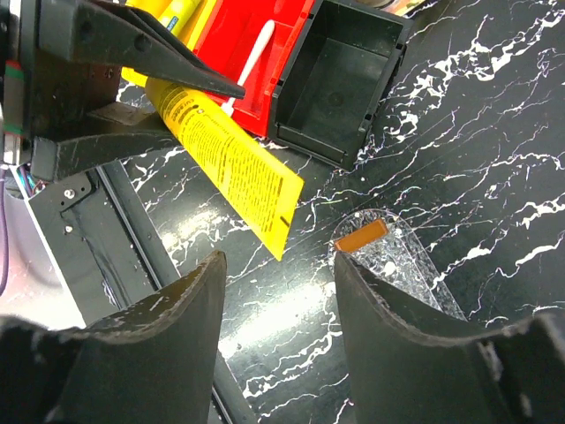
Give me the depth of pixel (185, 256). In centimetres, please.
49.5 centimetres
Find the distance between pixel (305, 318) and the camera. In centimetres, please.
45.9 centimetres
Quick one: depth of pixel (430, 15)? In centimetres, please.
46.9 centimetres
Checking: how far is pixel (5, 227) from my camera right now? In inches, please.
21.5 inches
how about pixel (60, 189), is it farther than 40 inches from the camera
no
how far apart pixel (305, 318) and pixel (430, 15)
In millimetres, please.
446 millimetres
